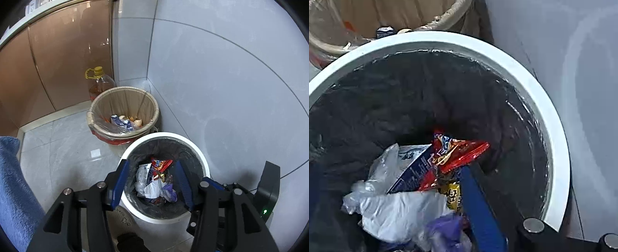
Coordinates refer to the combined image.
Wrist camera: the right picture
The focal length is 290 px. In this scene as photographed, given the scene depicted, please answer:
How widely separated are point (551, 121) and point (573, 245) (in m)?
0.145

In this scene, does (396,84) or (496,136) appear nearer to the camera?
(396,84)

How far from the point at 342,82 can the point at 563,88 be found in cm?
20.6

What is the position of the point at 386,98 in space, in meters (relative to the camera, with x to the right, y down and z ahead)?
(-0.086, -0.030, 0.314)

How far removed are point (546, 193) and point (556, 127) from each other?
48 mm

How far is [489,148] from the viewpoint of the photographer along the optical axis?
0.352 m

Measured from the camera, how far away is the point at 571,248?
0.079 meters

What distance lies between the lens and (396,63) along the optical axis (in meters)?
0.283

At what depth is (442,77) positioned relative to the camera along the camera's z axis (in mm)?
299

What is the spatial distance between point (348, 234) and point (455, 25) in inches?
11.34

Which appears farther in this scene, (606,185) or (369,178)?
(369,178)

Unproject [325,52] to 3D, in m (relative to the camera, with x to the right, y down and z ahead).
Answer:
(-0.177, -0.094, 0.336)

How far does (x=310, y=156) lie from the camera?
25.0cm

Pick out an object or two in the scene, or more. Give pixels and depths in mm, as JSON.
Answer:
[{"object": "crumpled purple wrapper", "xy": [449, 239], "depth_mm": 295}, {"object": "red snack packet", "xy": [456, 149], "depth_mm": 350}, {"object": "white plastic bag", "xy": [399, 211], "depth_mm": 302}]

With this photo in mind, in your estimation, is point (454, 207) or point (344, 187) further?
point (454, 207)

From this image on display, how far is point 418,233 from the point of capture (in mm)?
299

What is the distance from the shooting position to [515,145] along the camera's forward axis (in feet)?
0.945

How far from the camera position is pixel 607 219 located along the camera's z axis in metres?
0.165
